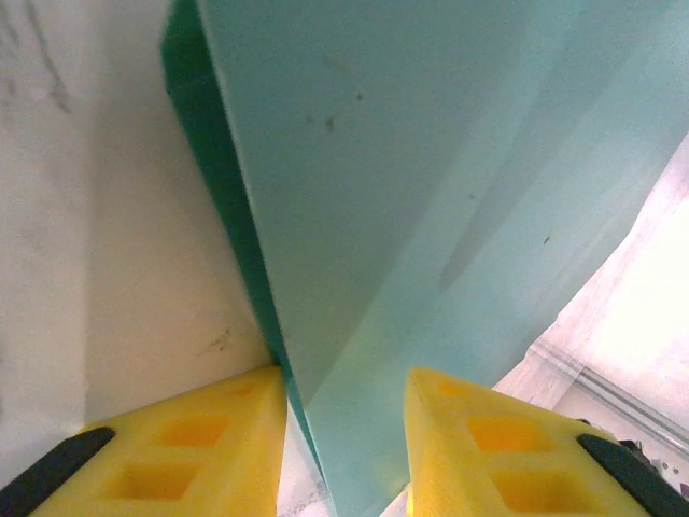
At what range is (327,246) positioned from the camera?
75 millimetres

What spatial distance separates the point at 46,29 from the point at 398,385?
0.424 ft

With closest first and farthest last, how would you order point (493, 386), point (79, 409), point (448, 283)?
point (79, 409), point (448, 283), point (493, 386)

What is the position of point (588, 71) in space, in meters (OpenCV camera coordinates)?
(0.070, -0.052, 0.118)

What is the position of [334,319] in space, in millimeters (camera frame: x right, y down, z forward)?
(-2, 13, 90)

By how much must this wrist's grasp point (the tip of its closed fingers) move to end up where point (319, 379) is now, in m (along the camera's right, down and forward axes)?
(-0.007, -0.001, 0.004)

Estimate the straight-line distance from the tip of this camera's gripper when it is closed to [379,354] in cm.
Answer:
2.4

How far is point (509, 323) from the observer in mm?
209

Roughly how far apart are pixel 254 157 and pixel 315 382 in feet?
0.203

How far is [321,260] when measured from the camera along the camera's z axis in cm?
7.6

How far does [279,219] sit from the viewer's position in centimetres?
6.4

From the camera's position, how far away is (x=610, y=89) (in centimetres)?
13.9

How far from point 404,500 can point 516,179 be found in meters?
0.217

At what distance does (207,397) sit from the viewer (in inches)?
2.92

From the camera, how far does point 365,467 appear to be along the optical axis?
16.6 centimetres

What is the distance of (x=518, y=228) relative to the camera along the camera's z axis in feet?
0.477

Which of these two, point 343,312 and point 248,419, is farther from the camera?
point 343,312

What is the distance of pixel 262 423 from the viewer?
0.072 m

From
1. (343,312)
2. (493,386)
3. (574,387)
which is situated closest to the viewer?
(343,312)

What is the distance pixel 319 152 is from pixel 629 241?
0.393 m

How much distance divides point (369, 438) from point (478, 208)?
90 mm

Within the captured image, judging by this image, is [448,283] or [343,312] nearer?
[343,312]

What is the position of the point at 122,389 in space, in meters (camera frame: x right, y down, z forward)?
(-0.033, 0.020, 0.063)

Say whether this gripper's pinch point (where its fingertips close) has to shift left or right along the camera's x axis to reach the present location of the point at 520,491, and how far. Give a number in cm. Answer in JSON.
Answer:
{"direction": "right", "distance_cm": 2.4}

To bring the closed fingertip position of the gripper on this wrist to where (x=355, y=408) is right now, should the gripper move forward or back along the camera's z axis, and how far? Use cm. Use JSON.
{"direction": "forward", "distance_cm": 3.0}

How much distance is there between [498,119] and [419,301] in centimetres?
5.1
